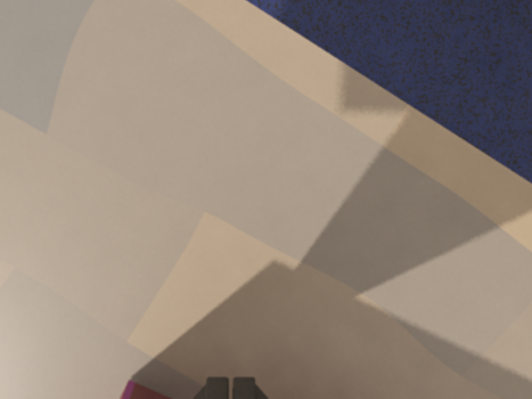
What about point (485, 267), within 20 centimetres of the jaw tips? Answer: Yep
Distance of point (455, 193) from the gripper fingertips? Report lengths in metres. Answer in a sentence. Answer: Point (455, 193) lies roughly 0.076 metres from the fingertips.
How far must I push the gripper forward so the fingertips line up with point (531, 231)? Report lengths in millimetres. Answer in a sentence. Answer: The along-axis distance from the fingertips to point (531, 231) works out to 20 millimetres.
